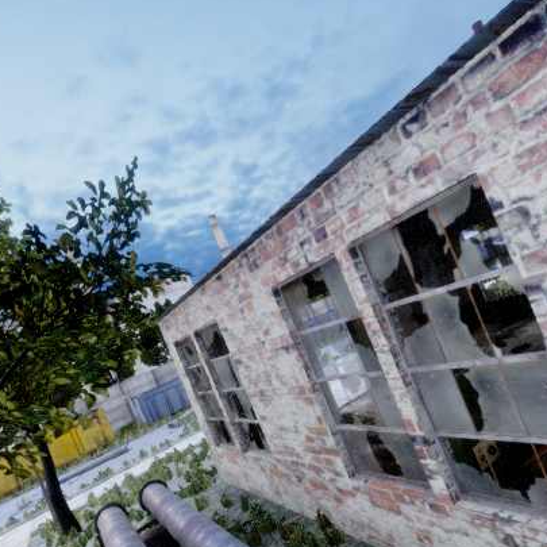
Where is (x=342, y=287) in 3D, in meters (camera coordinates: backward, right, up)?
(-15.99, 2.56, -0.58)

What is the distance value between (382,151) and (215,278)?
4.76 m

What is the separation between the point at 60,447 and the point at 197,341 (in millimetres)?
22751

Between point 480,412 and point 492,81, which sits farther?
point 480,412

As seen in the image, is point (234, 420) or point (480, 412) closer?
point (480, 412)

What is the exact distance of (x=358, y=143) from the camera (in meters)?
4.06

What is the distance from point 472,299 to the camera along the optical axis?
17.9 metres

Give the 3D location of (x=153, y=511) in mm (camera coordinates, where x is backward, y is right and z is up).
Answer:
(-8593, -2504, -4980)

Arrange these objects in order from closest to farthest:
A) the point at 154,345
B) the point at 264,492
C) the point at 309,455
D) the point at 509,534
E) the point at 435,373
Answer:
the point at 509,534 → the point at 309,455 → the point at 435,373 → the point at 264,492 → the point at 154,345

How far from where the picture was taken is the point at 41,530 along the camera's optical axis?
13645 mm

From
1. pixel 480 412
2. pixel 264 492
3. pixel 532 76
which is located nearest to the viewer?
pixel 532 76

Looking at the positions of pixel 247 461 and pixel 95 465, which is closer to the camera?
pixel 247 461

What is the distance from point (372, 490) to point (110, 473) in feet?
55.4

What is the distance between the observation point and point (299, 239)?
5617 mm

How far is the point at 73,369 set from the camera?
5.62 metres

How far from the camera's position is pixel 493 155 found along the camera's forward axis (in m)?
3.28

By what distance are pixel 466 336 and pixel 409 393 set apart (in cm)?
1387

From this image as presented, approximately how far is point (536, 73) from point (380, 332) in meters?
2.79

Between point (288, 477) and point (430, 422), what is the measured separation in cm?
444

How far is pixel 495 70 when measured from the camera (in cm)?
313

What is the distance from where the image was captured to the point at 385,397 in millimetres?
13457

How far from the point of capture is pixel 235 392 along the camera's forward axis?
42.0 ft

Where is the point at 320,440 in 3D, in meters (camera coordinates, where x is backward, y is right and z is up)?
(-6.67, 0.76, -2.71)
